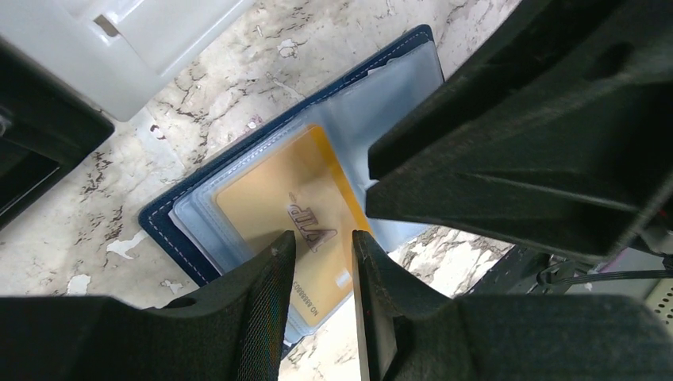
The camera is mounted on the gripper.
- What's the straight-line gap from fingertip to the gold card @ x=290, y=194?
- 0.9 in, roughly.
